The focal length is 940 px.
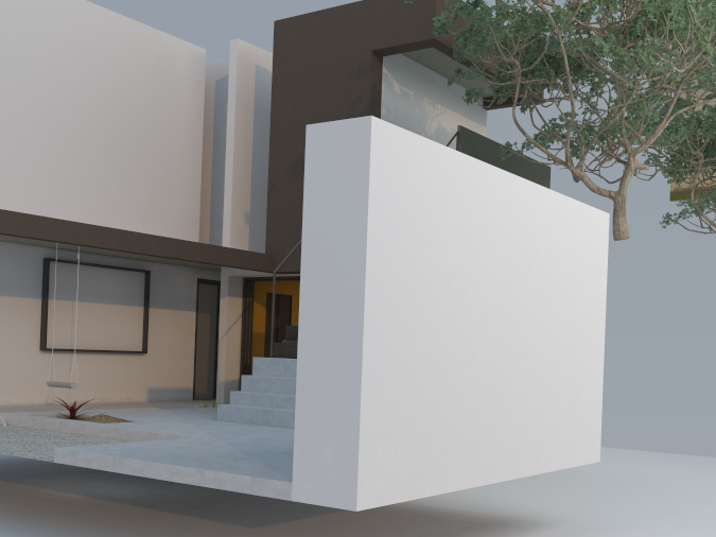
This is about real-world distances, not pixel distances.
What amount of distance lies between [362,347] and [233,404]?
5273 millimetres

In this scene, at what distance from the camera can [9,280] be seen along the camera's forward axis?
12.3 meters

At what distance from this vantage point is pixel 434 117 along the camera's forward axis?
48.5 ft

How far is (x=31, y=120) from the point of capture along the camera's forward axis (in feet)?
41.6

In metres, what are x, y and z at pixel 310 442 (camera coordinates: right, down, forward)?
(-0.29, 1.07, 5.72)

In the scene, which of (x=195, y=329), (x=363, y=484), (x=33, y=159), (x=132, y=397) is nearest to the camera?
(x=363, y=484)

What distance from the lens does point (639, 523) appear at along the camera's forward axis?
9.35 meters

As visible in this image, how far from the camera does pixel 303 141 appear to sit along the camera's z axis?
45.3 feet

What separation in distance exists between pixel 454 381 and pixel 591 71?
6.05 metres

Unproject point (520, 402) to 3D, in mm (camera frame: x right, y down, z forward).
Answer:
(1281, 1063, 7457)

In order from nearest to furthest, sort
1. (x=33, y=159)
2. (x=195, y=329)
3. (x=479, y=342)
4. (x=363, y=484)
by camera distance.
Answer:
1. (x=363, y=484)
2. (x=479, y=342)
3. (x=33, y=159)
4. (x=195, y=329)

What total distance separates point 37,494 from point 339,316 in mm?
5217

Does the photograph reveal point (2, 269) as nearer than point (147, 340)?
Yes

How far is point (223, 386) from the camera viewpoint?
14627 millimetres

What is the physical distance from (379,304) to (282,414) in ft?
14.8

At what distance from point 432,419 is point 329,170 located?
1.80 metres

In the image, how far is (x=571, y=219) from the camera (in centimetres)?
837

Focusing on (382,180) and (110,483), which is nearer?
(382,180)

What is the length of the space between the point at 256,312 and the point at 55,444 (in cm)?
717

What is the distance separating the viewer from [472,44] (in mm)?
10902

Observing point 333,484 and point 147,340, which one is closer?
point 333,484

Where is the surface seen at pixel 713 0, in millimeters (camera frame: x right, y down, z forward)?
(3629, -2727, 10191)

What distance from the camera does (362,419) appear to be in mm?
5556
